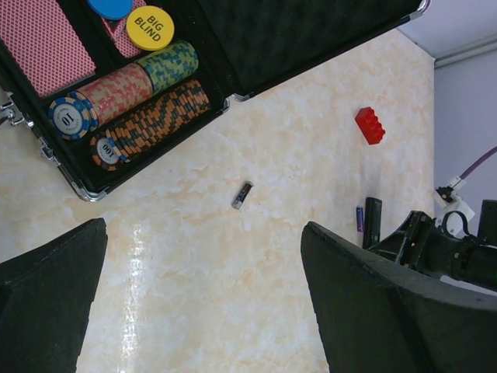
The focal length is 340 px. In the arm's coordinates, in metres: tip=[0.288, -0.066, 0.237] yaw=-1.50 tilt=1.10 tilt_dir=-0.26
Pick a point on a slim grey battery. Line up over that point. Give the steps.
Slim grey battery: pixel (237, 203)
Going straight down, the gripper lands at: (78, 229)
Offset right in the image ≈ 0.198 m
Offset up in the image ≈ 0.035 m
Image right, in the arm's axes = (cos(yaw), sin(yaw)) = (cos(-1.50), sin(-1.50)) = (0.071, -0.997)
Image up, in the arm's axes = (-sin(yaw), cos(yaw)) = (0.997, 0.071)
Move = offset right × image right + offset up × image up = 0.198 × (0.071, -0.997) + 0.035 × (0.997, 0.071) = (0.049, -0.195) m
Target = tip + move = (0.288, -0.066) + (0.049, -0.195) = (0.337, -0.261) m
Length of the move = √(0.049² + (-0.195)²) = 0.201 m
Lined up before the move (within 0.02 m)? 0.201 ≥ 0.02, so no
